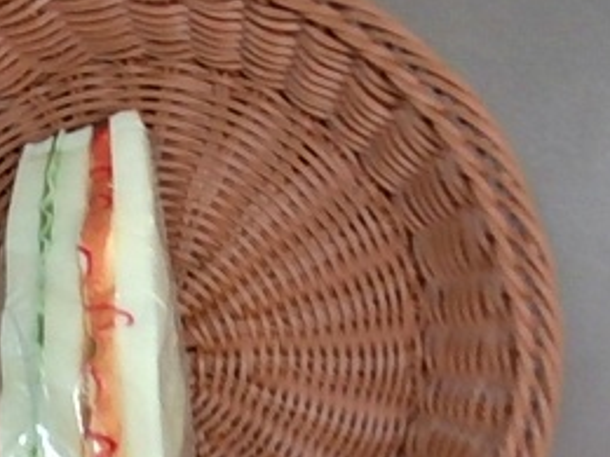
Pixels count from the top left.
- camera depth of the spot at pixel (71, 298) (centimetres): 28
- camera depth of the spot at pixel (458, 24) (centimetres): 36
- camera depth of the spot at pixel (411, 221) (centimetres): 35
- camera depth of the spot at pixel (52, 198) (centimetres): 31
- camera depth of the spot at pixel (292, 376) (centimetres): 35
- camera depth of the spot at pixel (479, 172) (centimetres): 31
